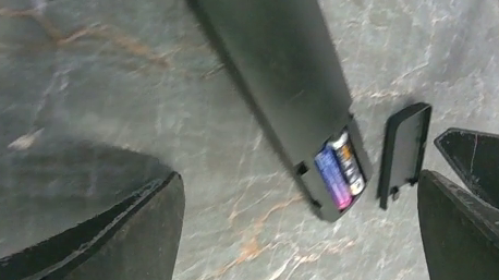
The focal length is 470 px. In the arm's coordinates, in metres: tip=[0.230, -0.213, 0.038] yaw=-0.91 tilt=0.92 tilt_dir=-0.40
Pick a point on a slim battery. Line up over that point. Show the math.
Slim battery: pixel (340, 145)
Going straight down, the gripper lands at: (232, 151)
Error right in the picture ≈ 0.047 m
Error up in the picture ≈ -0.013 m
Picture right, in the arm's axes = (cos(yaw), sin(yaw)) = (cos(-0.91), sin(-0.91)) = (0.614, -0.790)
Picture up, in the arm's axes = (-sin(yaw), cos(yaw)) = (0.790, 0.614)
Move = error right × picture right + error up × picture up = 0.047 × (0.614, -0.790) + (-0.013) × (0.790, 0.614) = (0.019, -0.045) m
Target = tip + move = (0.230, -0.213) + (0.019, -0.045) = (0.249, -0.258) m
Length of the move = √(0.019² + (-0.045)²) = 0.049 m
Lined up before moving (within 0.02 m)? 0.049 ≥ 0.02, so no
